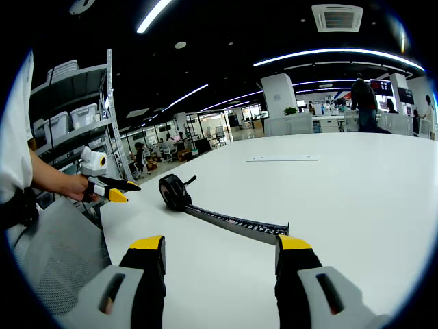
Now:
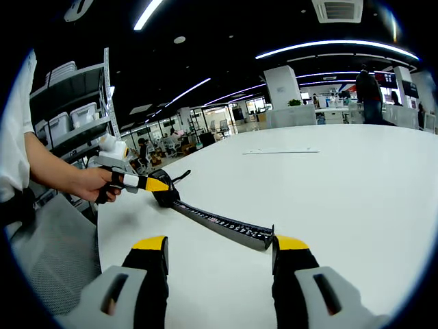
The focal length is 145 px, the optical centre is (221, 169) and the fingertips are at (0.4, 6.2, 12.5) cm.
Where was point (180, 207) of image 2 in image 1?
[194, 211]
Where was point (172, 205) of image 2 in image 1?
[184, 209]
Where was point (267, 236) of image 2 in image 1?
[283, 232]
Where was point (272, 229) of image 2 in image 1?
[287, 227]
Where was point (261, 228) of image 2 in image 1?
[277, 226]
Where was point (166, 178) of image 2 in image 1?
[180, 183]
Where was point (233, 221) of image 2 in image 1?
[250, 221]
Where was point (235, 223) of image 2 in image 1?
[252, 224]
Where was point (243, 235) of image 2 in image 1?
[262, 233]
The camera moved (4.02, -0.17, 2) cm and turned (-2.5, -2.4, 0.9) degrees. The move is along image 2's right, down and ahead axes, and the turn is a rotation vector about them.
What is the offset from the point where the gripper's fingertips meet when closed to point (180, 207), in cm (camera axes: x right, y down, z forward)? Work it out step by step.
Match in image 1: (194, 211)
Lens distortion: too large to triangulate
Depth by eye ≈ 28.8 cm
Right of the camera ≈ -8.6 cm
Down from the camera ≈ 8.0 cm
Offset = (right, down, depth) − fingertips = (-8.6, 8.0, 28.8) − (0.4, 6.2, 12.5) = (-9.0, 1.8, 16.3) cm
Between the fingers? no
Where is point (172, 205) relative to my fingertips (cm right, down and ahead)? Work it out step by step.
Match in image 1: (184, 209)
Lens distortion: too large to triangulate
Depth by eye ≈ 31.4 cm
Right of the camera ≈ -11.4 cm
Down from the camera ≈ 8.5 cm
Offset = (right, down, depth) − fingertips = (-11.4, 8.5, 31.4) − (0.4, 6.2, 12.5) = (-11.8, 2.3, 18.9) cm
Between the fingers? no
